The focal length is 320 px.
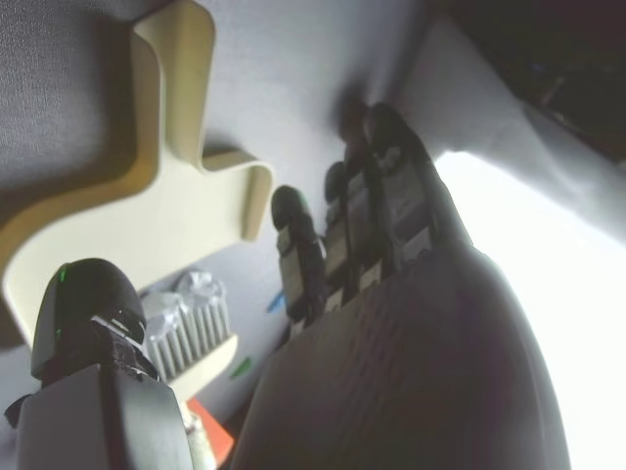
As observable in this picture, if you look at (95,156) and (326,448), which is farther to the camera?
(95,156)

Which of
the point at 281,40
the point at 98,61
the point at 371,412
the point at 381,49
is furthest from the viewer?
the point at 381,49

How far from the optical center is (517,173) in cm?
32.3

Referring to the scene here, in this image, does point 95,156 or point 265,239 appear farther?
point 265,239

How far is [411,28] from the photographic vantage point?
290mm

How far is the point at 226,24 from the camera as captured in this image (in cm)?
15.2

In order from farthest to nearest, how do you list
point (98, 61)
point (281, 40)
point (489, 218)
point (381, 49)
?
point (489, 218) > point (381, 49) > point (281, 40) > point (98, 61)

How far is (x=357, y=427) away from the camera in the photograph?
6.3cm

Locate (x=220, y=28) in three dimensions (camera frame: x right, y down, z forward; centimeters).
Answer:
(-5.3, -10.3, 15.1)

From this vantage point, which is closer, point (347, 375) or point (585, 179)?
point (347, 375)

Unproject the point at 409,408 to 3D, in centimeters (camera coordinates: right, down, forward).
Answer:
(1.4, 3.0, 5.8)

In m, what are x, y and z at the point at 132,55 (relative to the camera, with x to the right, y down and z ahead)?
(-0.086, -0.082, 0.135)

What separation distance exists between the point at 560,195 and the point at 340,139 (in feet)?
0.759

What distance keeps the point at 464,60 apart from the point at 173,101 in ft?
0.891

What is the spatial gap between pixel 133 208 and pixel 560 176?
1.186 ft

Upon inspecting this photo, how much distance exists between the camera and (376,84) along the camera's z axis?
0.309 meters

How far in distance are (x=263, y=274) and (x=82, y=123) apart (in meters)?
0.288

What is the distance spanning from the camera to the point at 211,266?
0.298 metres

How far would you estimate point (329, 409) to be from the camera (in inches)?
2.74

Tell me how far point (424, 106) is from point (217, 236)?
0.252 m

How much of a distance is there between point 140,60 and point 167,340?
0.216 metres

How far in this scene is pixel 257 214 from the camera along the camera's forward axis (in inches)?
10.75

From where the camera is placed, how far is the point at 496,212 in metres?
0.418
